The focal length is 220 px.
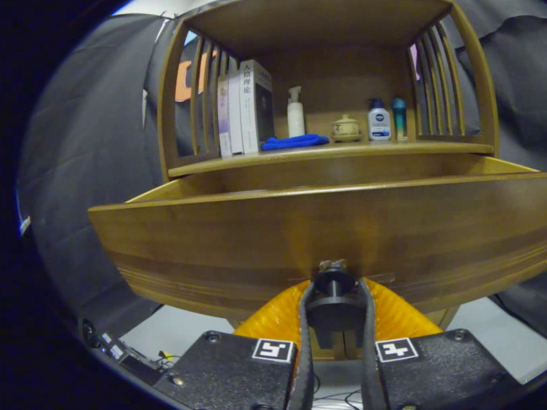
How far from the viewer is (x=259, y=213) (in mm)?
153

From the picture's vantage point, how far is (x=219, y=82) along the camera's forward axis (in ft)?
1.50

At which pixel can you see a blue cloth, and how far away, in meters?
(294, 143), 0.479 meters

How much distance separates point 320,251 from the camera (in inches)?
5.88

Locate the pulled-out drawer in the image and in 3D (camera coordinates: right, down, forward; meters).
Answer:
(334, 235), at (0.041, 0.024, 0.144)

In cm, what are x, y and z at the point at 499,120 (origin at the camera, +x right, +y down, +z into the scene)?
(89.5, -42.3, 44.7)

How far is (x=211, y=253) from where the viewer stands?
0.18 meters

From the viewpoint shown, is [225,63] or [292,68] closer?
[225,63]

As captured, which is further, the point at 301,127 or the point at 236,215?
the point at 301,127

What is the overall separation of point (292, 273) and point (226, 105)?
0.48m

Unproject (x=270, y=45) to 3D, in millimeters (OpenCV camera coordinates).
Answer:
(-64, -534, 473)

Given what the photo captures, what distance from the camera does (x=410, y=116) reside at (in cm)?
49.3

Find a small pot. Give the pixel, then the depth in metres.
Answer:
[346,128], 0.498 metres

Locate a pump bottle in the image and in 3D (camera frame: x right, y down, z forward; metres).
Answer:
[296, 112], at (0.047, -0.287, 0.538)

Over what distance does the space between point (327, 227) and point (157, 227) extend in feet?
0.52

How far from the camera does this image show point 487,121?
0.598ft

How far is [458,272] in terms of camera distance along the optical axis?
0.13 meters

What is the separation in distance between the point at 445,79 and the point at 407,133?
0.26 metres

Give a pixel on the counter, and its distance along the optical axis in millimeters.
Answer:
[334, 151], 266 millimeters

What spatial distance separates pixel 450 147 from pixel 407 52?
0.50 metres

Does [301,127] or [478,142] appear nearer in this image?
[478,142]

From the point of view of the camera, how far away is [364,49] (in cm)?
45.5
